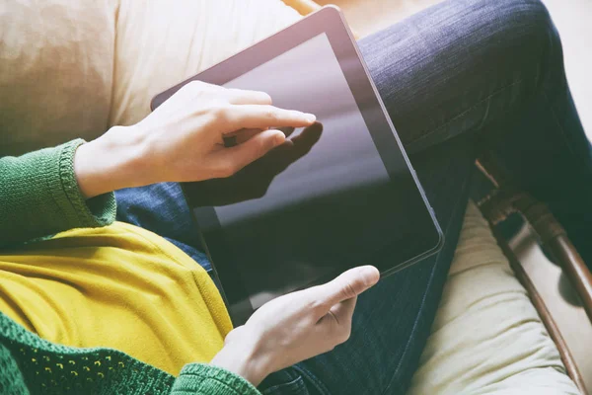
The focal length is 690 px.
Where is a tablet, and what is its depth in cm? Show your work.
Pixel: (312, 175)
Edges: (300, 287), (330, 6)
Size in the image = sqrt((330 - 300)^2 + (287 - 6)^2) = 283 px
True size ≈ 25.5 cm
Depth = focal length * true size / size in the image = 690 * 25.5 / 283 = 62.2 cm
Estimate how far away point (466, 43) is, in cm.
66.4
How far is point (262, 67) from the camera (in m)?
0.641
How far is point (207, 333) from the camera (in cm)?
62.8
